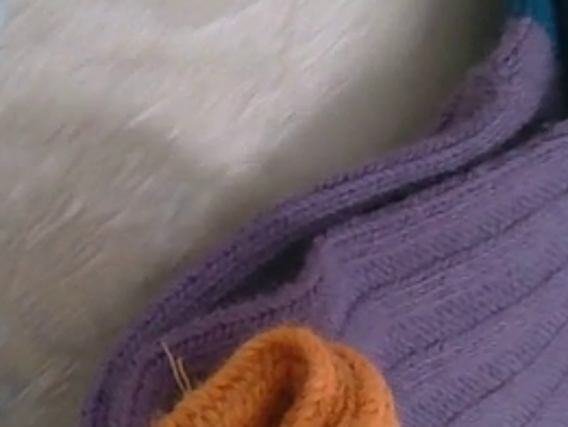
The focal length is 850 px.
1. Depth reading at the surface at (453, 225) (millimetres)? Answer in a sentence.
The surface at (453, 225) sits about 108 millimeters away.
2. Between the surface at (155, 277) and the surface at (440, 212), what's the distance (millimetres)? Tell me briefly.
Best guess: 36 millimeters.
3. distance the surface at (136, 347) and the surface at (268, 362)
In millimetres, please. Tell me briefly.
Somewhere around 19 millimeters.
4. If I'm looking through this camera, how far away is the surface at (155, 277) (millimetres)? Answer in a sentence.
Its depth is about 104 millimeters.
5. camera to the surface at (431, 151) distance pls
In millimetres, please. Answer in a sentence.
It's 107 millimeters away.
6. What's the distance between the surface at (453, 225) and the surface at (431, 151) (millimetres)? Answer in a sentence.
It comes to 10 millimeters.
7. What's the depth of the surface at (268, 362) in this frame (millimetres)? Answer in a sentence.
It's 86 millimeters away.
